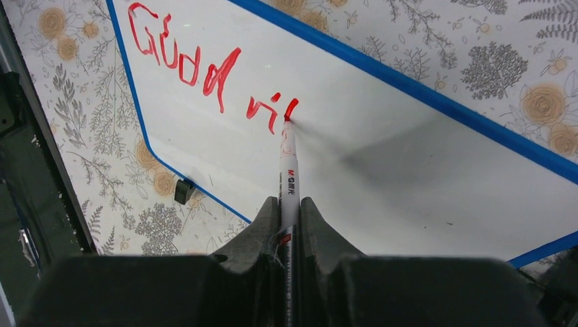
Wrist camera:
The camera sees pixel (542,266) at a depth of 11.2 in.
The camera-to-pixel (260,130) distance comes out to 7.9 in.
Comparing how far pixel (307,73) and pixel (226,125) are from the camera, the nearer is pixel (307,73).
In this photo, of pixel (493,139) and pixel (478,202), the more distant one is pixel (478,202).
